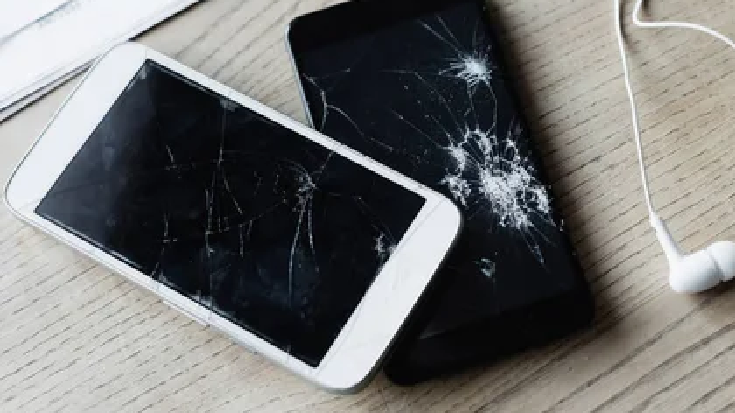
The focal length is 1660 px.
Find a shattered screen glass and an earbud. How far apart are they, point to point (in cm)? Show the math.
Shattered screen glass: at (233, 212), depth ≈ 54.2 cm
Earbud: at (697, 263), depth ≈ 53.6 cm
Gap across the image ≈ 15.1 cm
Depth gap = 54.2 − 53.6 = 0.6 cm
Distance = √(gap across the image² + depth gap²) = √(15.1² + 0.6²) = 15.1 cm
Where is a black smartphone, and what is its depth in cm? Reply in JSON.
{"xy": [455, 149], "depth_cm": 55.6}
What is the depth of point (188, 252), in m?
0.54
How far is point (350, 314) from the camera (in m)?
0.53
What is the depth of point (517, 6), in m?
0.58
